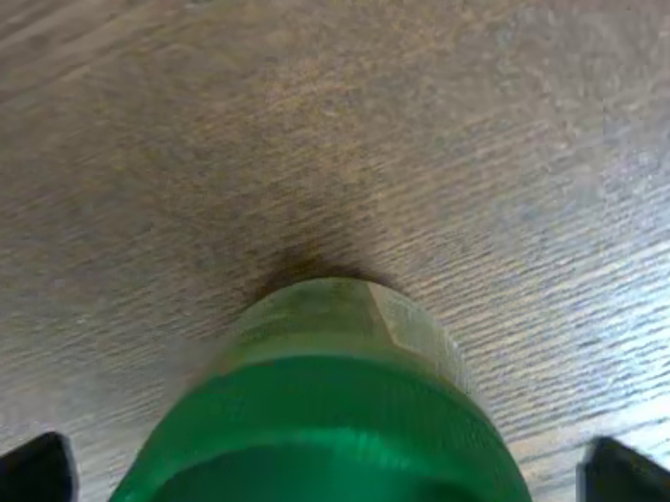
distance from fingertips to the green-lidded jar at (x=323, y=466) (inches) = 1
